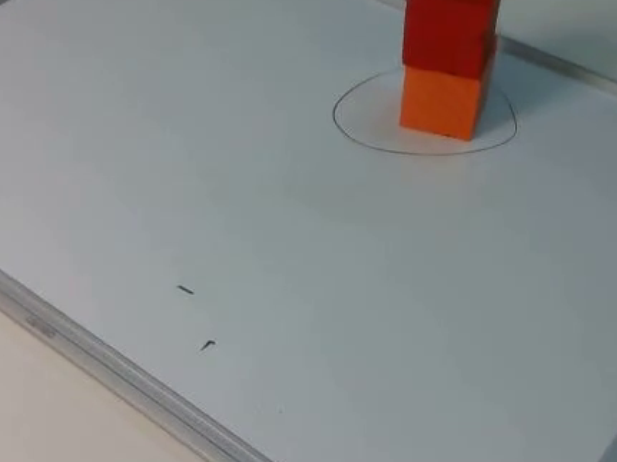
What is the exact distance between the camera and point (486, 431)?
43.8 centimetres

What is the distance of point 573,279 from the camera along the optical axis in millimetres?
506

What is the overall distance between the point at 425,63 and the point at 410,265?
13.3 centimetres

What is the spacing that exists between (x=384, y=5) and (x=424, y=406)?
38.3 cm

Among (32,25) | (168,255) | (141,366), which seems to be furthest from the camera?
(32,25)

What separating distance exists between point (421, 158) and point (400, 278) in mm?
108

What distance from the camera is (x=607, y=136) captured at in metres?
0.594

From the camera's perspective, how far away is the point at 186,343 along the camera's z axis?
489mm

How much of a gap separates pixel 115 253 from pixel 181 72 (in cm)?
18.4

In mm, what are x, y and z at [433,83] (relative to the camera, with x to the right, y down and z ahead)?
(80, -95, 571)

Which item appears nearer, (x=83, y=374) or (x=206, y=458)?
(x=206, y=458)

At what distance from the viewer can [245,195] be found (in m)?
0.571

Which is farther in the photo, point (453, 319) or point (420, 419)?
point (453, 319)

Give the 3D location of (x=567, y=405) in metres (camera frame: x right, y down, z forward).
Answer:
(0.134, 0.090, 0.446)

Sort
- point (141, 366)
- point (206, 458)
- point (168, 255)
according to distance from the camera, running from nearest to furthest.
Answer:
point (206, 458)
point (141, 366)
point (168, 255)

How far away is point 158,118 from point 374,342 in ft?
0.817

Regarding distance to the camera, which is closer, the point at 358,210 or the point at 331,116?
the point at 358,210

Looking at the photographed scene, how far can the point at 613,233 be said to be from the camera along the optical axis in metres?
0.531

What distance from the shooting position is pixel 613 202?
21.63 inches

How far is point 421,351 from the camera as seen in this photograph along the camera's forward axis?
0.476 meters

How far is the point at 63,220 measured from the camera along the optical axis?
0.563 m

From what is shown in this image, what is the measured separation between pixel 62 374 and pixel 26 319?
0.047 meters

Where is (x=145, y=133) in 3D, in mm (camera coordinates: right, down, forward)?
(-112, -67, 620)
